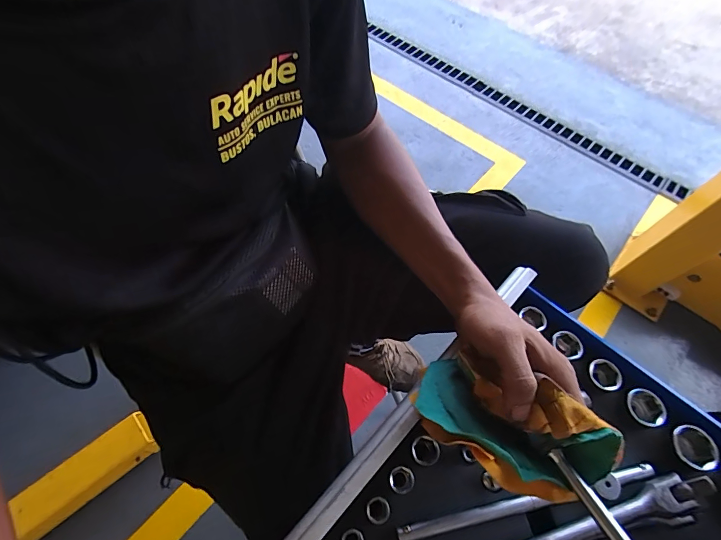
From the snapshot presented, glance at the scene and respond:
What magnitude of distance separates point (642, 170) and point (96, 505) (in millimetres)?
2287

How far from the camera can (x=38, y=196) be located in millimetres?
198

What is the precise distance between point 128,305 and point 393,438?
24.8cm

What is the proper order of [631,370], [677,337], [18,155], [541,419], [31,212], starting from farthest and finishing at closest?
[677,337] → [631,370] → [541,419] → [31,212] → [18,155]

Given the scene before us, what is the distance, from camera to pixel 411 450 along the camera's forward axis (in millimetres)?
346

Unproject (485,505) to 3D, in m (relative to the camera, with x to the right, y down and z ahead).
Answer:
(0.115, 0.217, 0.342)

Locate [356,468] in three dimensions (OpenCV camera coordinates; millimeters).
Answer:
(-4, 173, 323)

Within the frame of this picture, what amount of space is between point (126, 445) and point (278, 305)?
93.0 centimetres

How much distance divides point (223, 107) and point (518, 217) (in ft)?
1.18

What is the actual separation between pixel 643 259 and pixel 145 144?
1714 millimetres

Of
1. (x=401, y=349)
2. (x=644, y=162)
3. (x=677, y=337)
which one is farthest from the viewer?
(x=644, y=162)

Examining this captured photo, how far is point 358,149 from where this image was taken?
434 mm

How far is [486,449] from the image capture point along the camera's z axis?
264 millimetres

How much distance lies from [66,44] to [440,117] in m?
1.86

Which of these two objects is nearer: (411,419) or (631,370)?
(411,419)

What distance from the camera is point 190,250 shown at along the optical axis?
340 mm

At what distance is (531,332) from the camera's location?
297mm

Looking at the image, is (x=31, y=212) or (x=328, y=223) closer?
(x=31, y=212)

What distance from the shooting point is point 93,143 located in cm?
19.8

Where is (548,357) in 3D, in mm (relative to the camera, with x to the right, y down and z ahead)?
(146, 68, 289)

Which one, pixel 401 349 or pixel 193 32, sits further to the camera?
pixel 401 349

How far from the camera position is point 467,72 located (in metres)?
2.02

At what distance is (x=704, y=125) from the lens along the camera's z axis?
1809mm
